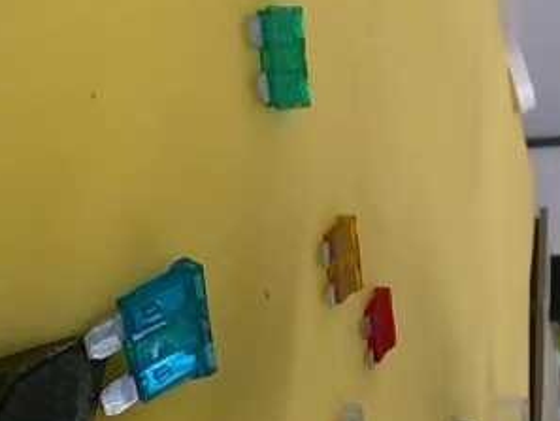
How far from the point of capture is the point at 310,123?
0.171 m

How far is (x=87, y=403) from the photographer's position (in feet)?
0.279

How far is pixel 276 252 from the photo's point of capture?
15.0cm

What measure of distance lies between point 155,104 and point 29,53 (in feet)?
0.085

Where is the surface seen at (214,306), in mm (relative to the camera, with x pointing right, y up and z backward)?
(-12, -16, -124)

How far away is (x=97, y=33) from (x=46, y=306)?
1.45 inches

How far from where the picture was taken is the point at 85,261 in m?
0.094

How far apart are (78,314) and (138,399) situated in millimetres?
16

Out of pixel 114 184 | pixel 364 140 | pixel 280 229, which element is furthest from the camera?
pixel 364 140

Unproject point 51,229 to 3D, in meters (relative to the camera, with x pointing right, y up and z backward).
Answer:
(-0.028, -0.002, -0.089)

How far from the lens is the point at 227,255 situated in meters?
0.129

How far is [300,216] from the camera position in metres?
0.164

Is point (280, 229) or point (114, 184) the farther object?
point (280, 229)

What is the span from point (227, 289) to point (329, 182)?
0.201ft

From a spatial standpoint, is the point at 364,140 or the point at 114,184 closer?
the point at 114,184

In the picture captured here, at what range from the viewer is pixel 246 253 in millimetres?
137

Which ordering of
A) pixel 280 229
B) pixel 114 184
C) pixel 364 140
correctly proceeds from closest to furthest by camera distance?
1. pixel 114 184
2. pixel 280 229
3. pixel 364 140

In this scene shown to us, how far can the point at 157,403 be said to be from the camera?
10.7 centimetres

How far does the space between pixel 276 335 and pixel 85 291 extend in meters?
0.061

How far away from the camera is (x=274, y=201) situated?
0.151m

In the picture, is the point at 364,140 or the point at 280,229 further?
the point at 364,140

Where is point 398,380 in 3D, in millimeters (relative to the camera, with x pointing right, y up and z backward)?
(38, -56, -240)

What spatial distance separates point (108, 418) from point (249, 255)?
1.98 inches
